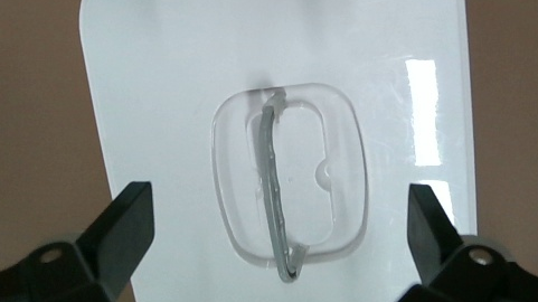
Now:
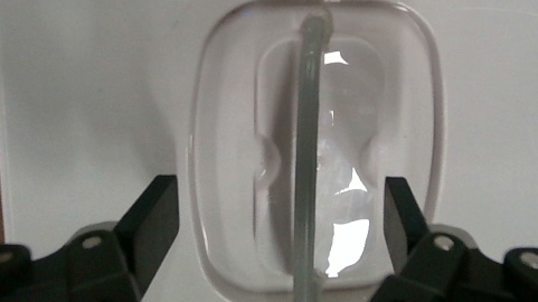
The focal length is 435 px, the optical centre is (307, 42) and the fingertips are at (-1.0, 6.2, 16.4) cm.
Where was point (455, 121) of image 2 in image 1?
[374, 145]
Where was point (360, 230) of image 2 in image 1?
[324, 218]
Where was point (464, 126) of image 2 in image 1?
[380, 147]
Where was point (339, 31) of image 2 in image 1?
[292, 102]
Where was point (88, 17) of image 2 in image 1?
[149, 114]
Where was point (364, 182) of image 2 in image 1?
[321, 189]
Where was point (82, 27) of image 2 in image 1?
[146, 120]
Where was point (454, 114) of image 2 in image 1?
[372, 141]
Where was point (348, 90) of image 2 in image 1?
[304, 135]
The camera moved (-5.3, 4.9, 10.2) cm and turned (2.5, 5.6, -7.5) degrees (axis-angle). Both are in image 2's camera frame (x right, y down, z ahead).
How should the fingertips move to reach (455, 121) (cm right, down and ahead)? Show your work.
In image 1: (374, 145)
Lens distortion: small
Corrected for the turn = (374, 145) rotated by (-2.5, -5.6, 7.5) degrees = (316, 169)
Shift in x = 316 - 455 = -139 px
Pixels from centre = 316 - 307 = 9 px
Depth = (focal length * move right - pixels from centre * move ahead) / shift = (435 * (-5.3) - 9 * 10.2) / (-139) = (-2305.5 - 91.8) / (-139) = -2397.3 / (-139) = 17.2 cm
Right of the camera = (x - centre x) * depth / focal length = (455 - 307) * 17.2 / 435 = 5.9 cm
Down from the camera = (y - centre y) * depth / focal length = (121 - 42) * 17.2 / 435 = 3.1 cm
From the fingertips = (right, down, depth) - fingertips = (5.9, 3.1, 17.2) - (-1.0, 6.2, 16.4) = (6.9, -3.1, 0.8) cm
If I closed now, would that point be between the fingertips? no
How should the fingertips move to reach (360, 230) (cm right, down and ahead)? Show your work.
In image 1: (324, 218)
Lens distortion: small
Corrected for the turn = (324, 218) rotated by (-2.5, -5.6, 7.5) degrees = (257, 239)
Shift in x = 257 - 360 = -103 px
Pixels from centre = 257 - 307 = -50 px
Depth = (focal length * move right - pixels from centre * move ahead) / shift = (435 * (-5.3) - (-50) * 10.2) / (-103) = (-2305.5 - (-510)) / (-103) = -1795.5 / (-103) = 17.4 cm
Right of the camera = (x - centre x) * depth / focal length = (360 - 307) * 17.4 / 435 = 2.1 cm
Down from the camera = (y - centre y) * depth / focal length = (230 - 42) * 17.4 / 435 = 7.5 cm
From the fingertips = (right, down, depth) - fingertips = (2.1, 7.5, 17.4) - (-1.0, 6.2, 16.4) = (3.1, 1.3, 1.0) cm
If I closed now, would that point be between the fingertips? maybe
